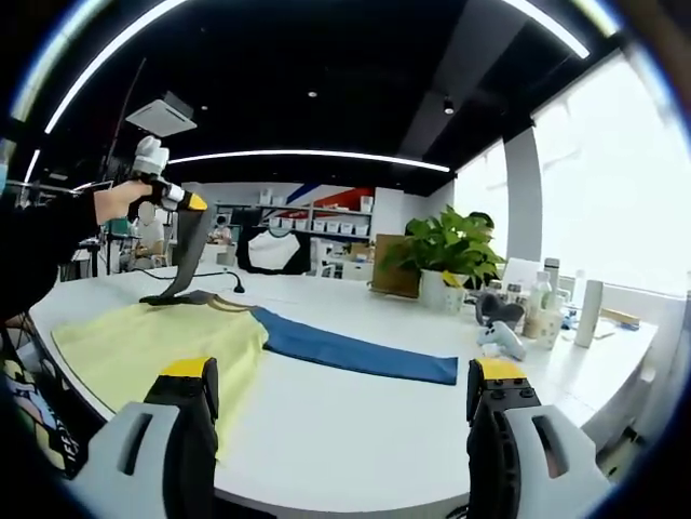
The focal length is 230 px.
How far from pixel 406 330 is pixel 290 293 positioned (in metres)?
0.421

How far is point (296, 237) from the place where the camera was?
53.94 inches

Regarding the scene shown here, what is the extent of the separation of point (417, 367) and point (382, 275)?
2.174ft

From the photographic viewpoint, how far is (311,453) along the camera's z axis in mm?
139

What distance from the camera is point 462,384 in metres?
0.258

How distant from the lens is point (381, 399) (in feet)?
0.763

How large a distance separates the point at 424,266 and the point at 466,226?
0.683 ft

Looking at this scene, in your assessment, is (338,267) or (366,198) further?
(366,198)

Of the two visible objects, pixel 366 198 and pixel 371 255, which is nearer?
pixel 371 255

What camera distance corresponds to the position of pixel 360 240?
206.21 inches

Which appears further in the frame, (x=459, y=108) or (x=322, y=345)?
(x=459, y=108)

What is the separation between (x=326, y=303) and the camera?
693 mm

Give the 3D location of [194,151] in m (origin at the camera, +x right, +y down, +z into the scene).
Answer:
(-3.268, -2.349, 3.837)

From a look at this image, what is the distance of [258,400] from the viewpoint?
202mm

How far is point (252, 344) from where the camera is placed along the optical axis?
304 millimetres

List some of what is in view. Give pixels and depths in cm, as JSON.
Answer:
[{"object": "potted plant", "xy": [448, 254], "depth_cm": 68.2}, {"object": "fabric", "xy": [194, 254], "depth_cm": 40.5}, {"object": "pale yellow garment", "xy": [162, 335], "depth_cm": 27.2}, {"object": "white table", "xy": [356, 433], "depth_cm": 17.2}]

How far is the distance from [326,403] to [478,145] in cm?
389.3

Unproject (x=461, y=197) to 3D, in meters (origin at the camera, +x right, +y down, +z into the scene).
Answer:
(2.200, -1.137, 3.723)
